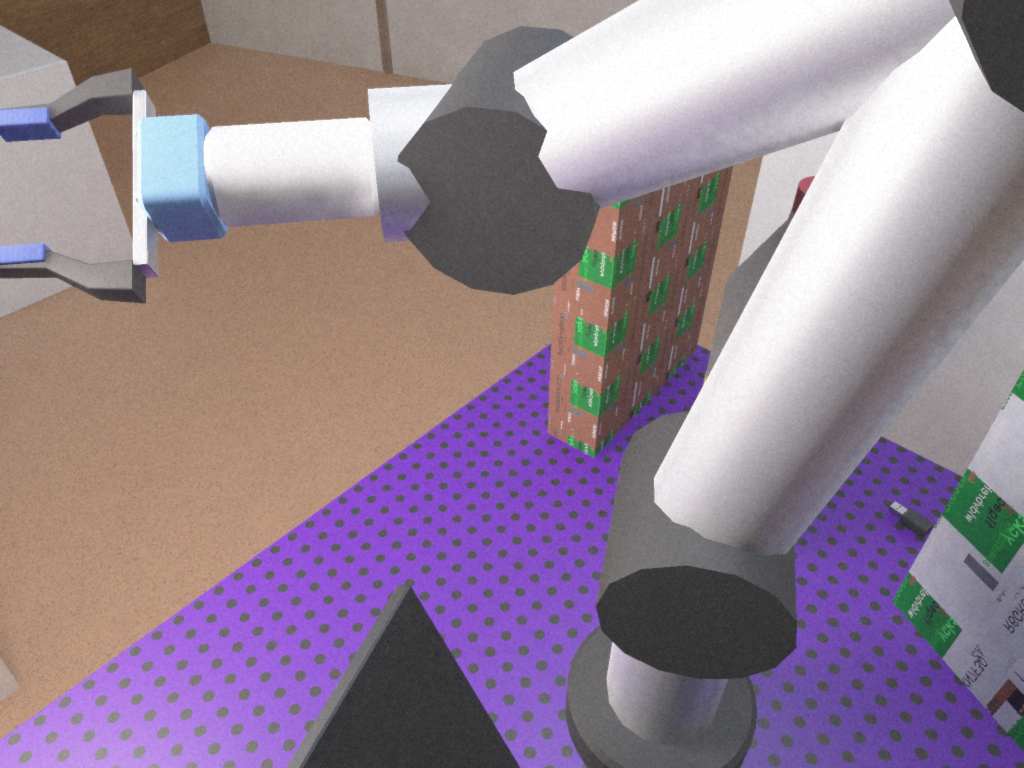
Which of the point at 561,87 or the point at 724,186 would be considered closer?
the point at 561,87

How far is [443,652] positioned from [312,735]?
0.091 m

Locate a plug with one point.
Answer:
[911, 519]

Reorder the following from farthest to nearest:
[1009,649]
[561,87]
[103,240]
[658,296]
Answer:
[103,240] → [658,296] → [1009,649] → [561,87]

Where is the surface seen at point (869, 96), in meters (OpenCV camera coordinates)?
(0.114, -0.091, 0.254)

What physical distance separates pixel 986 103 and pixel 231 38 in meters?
3.941

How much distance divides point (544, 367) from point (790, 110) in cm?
56.6

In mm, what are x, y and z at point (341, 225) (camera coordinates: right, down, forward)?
(-526, -489, 2466)

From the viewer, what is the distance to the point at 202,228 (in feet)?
1.255

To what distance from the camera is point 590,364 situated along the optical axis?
66.5 centimetres

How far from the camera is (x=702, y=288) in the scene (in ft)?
2.547

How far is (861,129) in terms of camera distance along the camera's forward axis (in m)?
0.254

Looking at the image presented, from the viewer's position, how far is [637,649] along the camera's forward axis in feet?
1.344

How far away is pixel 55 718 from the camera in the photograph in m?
0.551

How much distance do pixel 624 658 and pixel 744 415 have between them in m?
0.214

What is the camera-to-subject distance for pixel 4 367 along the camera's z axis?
1.969 metres

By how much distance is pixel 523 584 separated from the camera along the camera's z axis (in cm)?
63.2

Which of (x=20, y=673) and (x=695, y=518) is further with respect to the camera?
(x=20, y=673)
